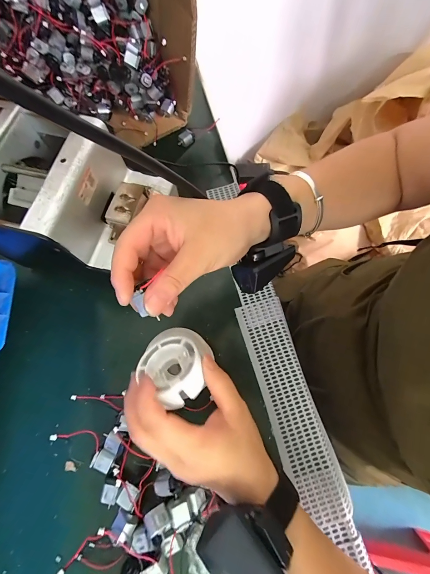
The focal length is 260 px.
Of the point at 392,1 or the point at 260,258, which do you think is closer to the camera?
the point at 260,258

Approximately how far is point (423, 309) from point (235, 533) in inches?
8.27

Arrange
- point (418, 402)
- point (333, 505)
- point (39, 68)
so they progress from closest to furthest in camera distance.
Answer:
1. point (418, 402)
2. point (333, 505)
3. point (39, 68)

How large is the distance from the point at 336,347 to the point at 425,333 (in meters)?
0.170

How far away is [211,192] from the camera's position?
37.6 cm

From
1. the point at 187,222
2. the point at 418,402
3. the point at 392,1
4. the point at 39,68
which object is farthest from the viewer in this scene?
the point at 392,1

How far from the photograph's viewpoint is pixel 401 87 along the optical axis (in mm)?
548

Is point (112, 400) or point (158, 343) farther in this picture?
point (112, 400)

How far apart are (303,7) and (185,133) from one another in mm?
535

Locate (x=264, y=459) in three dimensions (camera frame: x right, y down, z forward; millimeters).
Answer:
(40, 139, 217)

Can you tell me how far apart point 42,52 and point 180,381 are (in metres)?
0.475

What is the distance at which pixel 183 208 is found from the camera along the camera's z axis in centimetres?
18.0

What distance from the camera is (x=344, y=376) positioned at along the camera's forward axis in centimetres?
35.2

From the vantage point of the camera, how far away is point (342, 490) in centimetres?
26.4

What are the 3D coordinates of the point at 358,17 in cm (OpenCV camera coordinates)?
(34.2, -64.2, 58.3)

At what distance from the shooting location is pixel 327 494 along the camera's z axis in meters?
0.264

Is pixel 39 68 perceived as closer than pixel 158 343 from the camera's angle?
No

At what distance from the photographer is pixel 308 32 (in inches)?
26.37

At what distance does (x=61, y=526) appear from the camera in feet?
0.879

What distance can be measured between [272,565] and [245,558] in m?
0.018

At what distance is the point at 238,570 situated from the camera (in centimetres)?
16.4

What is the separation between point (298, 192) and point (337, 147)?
78.4 centimetres

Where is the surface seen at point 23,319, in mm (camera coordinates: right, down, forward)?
(-233, 38, 327)
